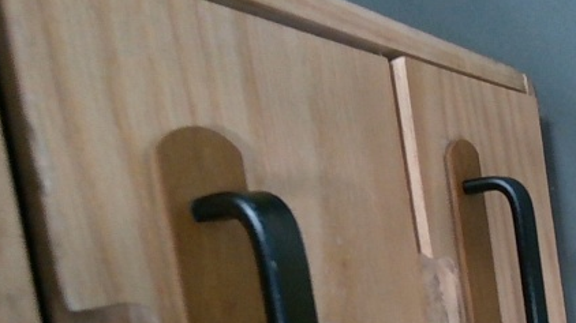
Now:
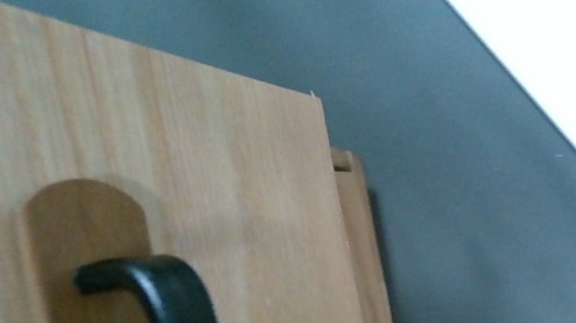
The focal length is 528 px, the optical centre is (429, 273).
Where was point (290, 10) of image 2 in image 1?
out of view
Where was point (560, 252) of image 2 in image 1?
out of view
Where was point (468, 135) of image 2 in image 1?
out of view
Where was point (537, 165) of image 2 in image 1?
out of view
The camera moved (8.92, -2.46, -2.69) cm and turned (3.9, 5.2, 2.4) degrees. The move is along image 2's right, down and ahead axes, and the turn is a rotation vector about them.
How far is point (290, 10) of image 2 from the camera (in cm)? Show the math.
Same point in image 1: out of view, so can't triangulate
Depth by eye ≈ 42.6 cm
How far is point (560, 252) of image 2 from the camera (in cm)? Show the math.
Same point in image 1: out of view, so can't triangulate
Depth by eye ≈ 34.6 cm
